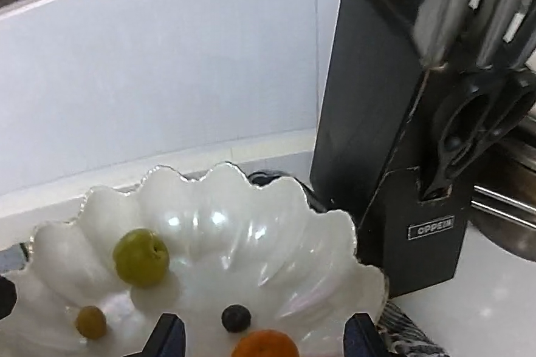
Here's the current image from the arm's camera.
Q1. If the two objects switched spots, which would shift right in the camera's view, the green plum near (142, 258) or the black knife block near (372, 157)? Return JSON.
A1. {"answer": "the green plum"}

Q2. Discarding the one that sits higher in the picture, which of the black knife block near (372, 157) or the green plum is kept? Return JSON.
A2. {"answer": "the green plum"}

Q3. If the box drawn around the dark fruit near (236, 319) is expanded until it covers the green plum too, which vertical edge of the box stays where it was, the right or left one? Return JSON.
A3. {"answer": "right"}

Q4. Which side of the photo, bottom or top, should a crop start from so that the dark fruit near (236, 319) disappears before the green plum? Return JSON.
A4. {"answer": "bottom"}

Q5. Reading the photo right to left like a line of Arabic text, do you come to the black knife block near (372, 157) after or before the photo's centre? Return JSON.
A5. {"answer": "before"}

